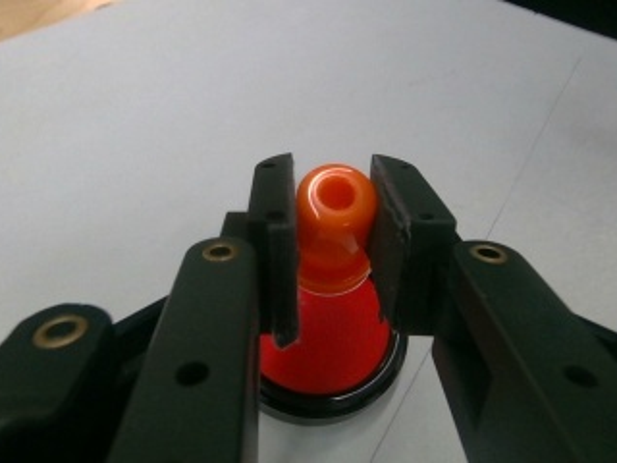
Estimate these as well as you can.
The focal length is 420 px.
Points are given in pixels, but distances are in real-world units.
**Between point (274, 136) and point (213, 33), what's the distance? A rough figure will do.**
0.11 m

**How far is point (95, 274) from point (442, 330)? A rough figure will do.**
0.13 m

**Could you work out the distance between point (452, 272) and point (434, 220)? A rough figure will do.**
0.01 m

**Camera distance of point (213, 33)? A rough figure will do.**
0.28 m

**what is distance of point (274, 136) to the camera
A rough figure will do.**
0.23 m

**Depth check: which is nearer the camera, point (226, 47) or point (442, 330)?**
Point (442, 330)

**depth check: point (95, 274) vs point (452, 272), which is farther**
Point (95, 274)

